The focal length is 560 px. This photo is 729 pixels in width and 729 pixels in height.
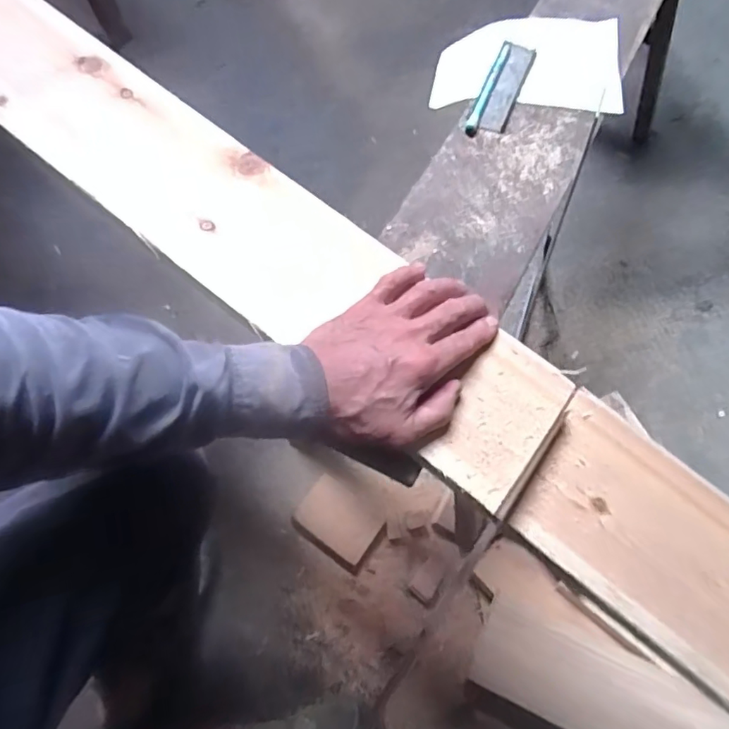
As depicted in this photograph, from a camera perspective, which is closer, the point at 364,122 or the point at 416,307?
the point at 416,307

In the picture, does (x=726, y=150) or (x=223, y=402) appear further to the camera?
(x=726, y=150)

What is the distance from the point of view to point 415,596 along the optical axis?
2.723 ft

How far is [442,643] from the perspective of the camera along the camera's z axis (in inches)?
31.66

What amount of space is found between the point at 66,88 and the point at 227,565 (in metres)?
0.65

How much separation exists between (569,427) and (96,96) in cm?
49.6

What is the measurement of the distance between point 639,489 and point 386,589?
20.29 inches

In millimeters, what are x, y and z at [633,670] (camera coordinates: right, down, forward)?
(362, 411, 749)

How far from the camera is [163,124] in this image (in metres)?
0.51

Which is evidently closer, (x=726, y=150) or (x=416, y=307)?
(x=416, y=307)

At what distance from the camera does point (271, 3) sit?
4.639 feet

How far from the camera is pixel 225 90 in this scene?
1273mm

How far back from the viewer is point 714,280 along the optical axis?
1106mm

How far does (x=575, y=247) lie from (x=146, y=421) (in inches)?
39.12

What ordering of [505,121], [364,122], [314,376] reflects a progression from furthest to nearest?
[364,122] → [505,121] → [314,376]

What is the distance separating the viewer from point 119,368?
311mm

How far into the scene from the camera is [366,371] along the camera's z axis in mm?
382

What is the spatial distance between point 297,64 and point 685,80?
36.14 inches

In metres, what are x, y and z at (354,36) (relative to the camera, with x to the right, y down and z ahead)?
(-0.021, -0.737, 1.251)

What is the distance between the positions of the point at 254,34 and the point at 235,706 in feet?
4.43

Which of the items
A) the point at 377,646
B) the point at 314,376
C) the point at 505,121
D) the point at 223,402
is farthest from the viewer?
the point at 377,646

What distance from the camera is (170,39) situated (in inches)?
52.89

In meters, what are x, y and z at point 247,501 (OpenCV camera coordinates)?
(-0.182, 0.214, 0.870)
